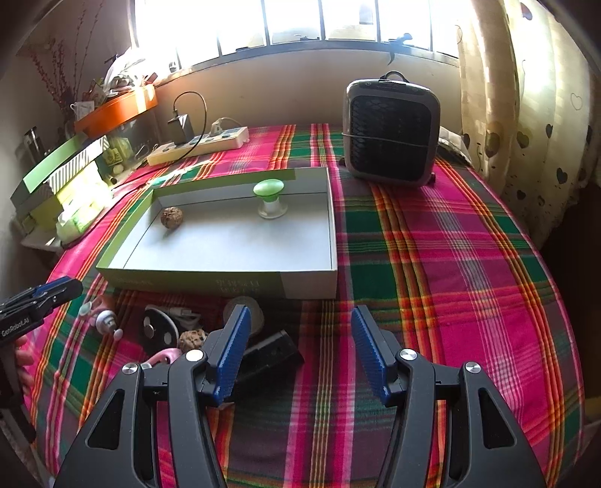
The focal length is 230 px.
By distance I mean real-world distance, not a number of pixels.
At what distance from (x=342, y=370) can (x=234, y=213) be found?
0.20m

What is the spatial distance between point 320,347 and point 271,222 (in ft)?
0.46

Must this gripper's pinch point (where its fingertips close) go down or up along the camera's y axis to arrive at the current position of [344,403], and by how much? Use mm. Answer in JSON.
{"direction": "down", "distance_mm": 58}

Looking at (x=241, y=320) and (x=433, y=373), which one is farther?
(x=241, y=320)

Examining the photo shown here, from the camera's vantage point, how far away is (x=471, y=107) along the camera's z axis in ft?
1.02

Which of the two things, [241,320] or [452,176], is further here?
[452,176]

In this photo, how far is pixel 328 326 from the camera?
15.9 cm

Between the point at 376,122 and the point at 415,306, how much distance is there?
0.648 feet

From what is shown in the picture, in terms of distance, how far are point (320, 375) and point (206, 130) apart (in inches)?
26.92

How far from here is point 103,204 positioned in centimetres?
33.4

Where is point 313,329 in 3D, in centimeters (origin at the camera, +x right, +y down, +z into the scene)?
(1.0, 5.6, 15.8)

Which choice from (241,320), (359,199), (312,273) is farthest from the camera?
(359,199)

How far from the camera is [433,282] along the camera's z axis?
0.565ft

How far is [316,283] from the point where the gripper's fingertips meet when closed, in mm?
34

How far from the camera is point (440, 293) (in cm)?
16.4

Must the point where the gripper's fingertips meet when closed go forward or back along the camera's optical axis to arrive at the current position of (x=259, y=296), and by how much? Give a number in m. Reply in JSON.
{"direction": "forward", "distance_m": 0.045}

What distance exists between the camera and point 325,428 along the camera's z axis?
11.0 cm

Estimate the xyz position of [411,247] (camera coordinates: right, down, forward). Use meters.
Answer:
(0.107, -0.004, 0.201)

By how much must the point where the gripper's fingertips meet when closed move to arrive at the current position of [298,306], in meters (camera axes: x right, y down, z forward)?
(-0.002, 0.005, 0.043)

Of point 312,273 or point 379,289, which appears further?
point 379,289

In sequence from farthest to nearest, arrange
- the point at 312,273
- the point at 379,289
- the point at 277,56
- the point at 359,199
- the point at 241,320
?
the point at 277,56 → the point at 359,199 → the point at 379,289 → the point at 312,273 → the point at 241,320

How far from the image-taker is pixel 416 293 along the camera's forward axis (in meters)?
0.17

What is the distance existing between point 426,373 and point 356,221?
0.18 m

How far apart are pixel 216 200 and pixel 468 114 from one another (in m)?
0.53

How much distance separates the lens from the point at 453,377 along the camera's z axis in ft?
0.21

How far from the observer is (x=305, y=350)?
0.487ft

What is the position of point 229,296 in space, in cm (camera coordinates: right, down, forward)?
(-5.6, 3.6, 17.9)
